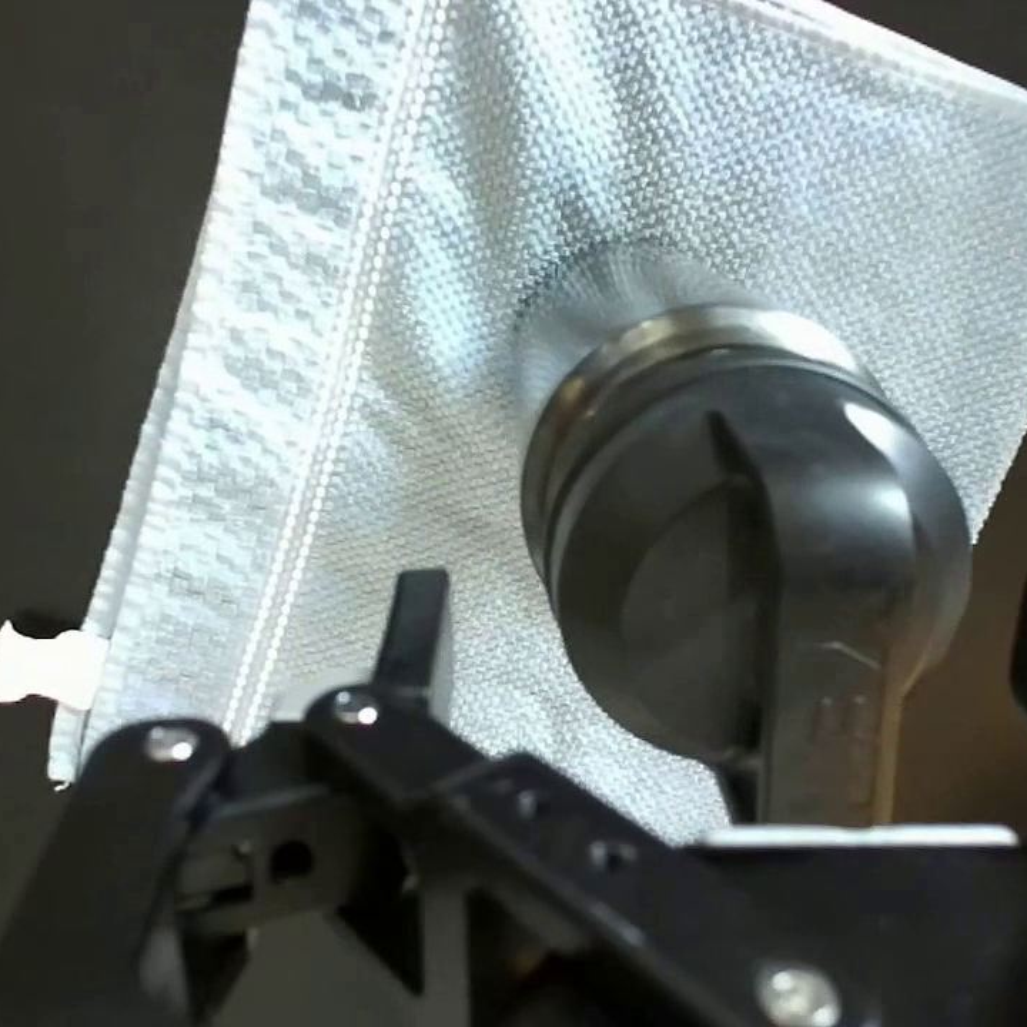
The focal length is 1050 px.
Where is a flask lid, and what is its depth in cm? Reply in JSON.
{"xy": [790, 564], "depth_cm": 14.4}
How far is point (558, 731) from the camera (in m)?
0.460
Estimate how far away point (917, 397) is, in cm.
41.3
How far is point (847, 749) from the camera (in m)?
0.151
